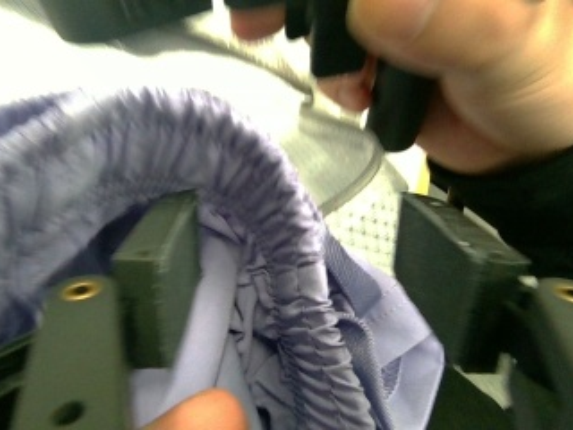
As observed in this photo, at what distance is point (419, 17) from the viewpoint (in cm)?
9.0

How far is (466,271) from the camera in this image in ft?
0.240

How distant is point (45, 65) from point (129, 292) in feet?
0.566

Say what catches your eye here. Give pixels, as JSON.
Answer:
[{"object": "gathered waistband", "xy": [256, 180]}]

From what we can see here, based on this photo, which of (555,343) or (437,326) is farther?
(437,326)

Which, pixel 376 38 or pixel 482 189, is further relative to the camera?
pixel 482 189

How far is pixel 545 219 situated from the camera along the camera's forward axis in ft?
0.520

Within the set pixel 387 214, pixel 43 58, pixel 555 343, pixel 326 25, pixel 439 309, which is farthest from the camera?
pixel 387 214

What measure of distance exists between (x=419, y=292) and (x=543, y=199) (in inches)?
3.68

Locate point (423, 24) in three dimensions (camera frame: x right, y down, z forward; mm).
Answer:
(31, -44, 92)

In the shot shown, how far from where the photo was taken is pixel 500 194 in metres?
0.161

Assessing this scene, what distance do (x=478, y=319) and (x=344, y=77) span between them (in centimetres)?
9.8

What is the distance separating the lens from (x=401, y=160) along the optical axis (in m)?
0.283

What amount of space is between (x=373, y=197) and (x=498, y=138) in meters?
0.110

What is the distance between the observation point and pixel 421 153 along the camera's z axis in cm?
30.3

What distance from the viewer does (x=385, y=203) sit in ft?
0.820

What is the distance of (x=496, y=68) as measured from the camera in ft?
0.356

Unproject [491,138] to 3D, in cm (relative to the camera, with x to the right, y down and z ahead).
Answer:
(7.3, -2.7, 14.4)
